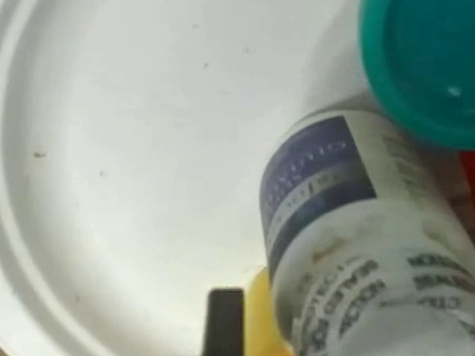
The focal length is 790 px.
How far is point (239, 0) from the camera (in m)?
0.197
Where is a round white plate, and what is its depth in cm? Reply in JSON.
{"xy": [153, 103], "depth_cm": 21.1}
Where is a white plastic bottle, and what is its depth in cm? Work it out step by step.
Pixel: (361, 248)
Endpoints: (275, 315), (471, 239)
Span in pixels = sqrt((471 - 275)^2 + (315 - 239)^2) = 210 px
Physical span ≈ 4.3 cm
Depth = focal length * physical span / span in pixels = 790 * 4.3 / 210 = 16.2 cm
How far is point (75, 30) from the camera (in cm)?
19.8
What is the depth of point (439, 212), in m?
0.166
